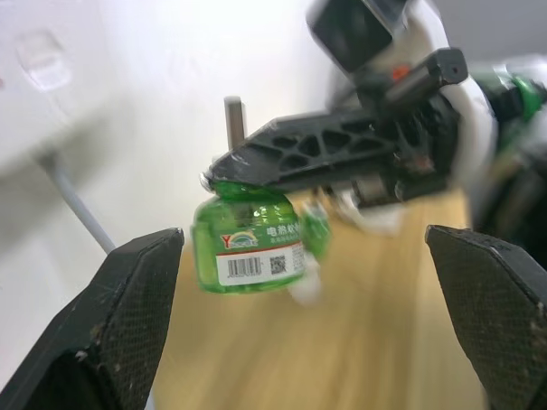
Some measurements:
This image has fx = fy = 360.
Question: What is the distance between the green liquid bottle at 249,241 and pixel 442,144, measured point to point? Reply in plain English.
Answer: Estimated: 9.0 centimeters.

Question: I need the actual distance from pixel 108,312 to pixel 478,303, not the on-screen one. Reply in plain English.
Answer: Straight line: 7.5 centimeters.

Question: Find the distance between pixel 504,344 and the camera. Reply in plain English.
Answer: 6.9 centimeters from the camera.

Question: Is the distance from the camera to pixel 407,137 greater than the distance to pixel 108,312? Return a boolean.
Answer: True

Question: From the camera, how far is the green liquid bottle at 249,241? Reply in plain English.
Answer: About 12.0 centimeters from the camera.

